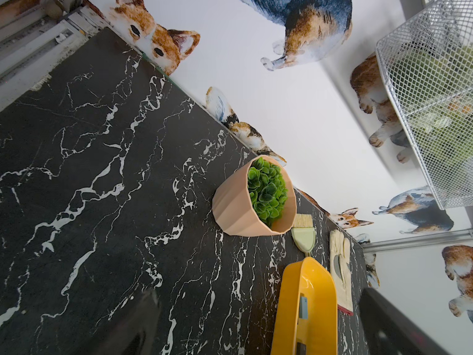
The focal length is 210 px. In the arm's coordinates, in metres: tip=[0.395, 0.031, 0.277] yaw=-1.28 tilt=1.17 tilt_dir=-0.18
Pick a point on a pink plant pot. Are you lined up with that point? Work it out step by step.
Pink plant pot: pixel (237, 219)
Going straight down, the gripper lands at: (103, 302)
Gap right in the image ≈ 0.139 m
Gap up in the image ≈ 0.114 m
Image right, in the arm's axes = (cos(yaw), sin(yaw)) = (cos(-1.28), sin(-1.28)) = (0.287, -0.958)
Image up, in the arm's axes = (-sin(yaw), cos(yaw)) = (0.958, 0.287)
Move = gap right × image right + gap up × image up = 0.139 × (0.287, -0.958) + 0.114 × (0.958, 0.287) = (0.149, -0.100) m
Target = tip + move = (0.395, 0.031) + (0.149, -0.100) = (0.544, -0.069) m
Distance to move = √(0.149² + (-0.100)²) = 0.179 m
Lined up (within 0.02 m)? 0.179 ≥ 0.02, so no
